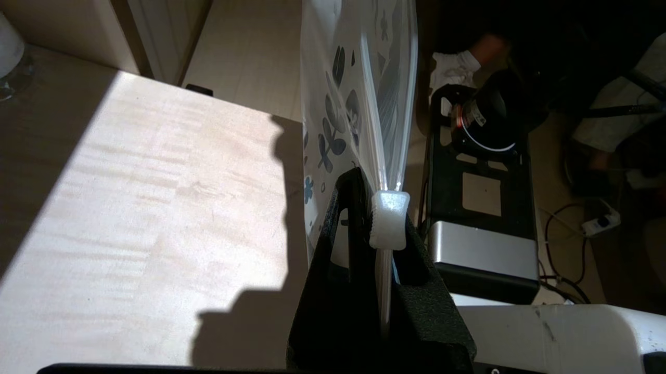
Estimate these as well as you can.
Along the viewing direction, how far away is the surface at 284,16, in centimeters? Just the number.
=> 130.5
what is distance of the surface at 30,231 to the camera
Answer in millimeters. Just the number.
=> 224
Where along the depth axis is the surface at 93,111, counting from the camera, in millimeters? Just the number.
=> 263
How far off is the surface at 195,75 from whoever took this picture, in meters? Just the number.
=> 1.111
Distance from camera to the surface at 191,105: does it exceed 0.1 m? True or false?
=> true
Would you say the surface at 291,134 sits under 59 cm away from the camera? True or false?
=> true
